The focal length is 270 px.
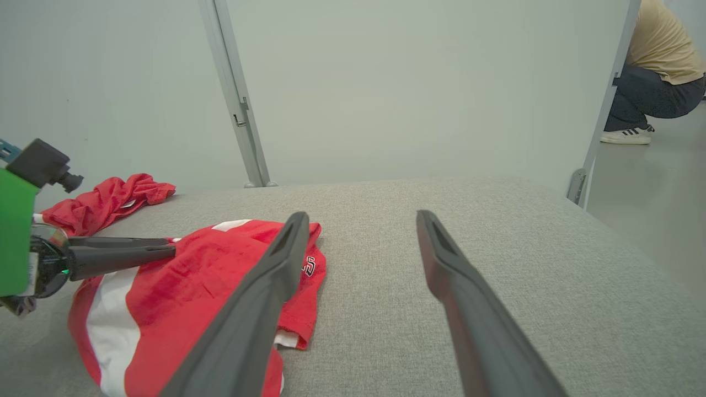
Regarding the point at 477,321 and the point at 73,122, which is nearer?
the point at 477,321

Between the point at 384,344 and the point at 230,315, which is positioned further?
the point at 384,344

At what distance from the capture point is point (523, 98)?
0.665 meters

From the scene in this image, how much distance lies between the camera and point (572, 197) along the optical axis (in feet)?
2.519

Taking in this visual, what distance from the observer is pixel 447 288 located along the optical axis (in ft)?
0.251

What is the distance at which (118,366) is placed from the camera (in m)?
0.192

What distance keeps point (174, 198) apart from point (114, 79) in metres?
0.490

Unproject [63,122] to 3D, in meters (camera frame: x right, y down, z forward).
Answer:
(-0.858, -0.227, 0.768)

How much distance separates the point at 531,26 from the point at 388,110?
0.363 meters

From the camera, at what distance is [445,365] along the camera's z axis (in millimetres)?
195

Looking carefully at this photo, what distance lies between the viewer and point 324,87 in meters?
0.692

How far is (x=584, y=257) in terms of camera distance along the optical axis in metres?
0.270

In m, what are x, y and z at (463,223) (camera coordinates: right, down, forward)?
(0.136, 0.032, 0.338)

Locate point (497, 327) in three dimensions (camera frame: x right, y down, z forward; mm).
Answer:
(33, 29, 61)

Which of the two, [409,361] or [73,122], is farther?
[73,122]

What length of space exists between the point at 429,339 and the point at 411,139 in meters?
0.598

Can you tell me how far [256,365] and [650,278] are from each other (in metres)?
0.347

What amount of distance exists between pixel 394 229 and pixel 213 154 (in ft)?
2.199

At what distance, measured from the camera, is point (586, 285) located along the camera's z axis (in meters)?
0.240

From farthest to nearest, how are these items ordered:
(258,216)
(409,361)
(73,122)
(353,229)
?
1. (73,122)
2. (258,216)
3. (353,229)
4. (409,361)

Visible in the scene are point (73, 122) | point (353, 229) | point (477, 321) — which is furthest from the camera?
point (73, 122)

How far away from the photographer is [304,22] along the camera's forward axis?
2.064ft

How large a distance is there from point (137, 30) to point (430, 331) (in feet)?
2.996
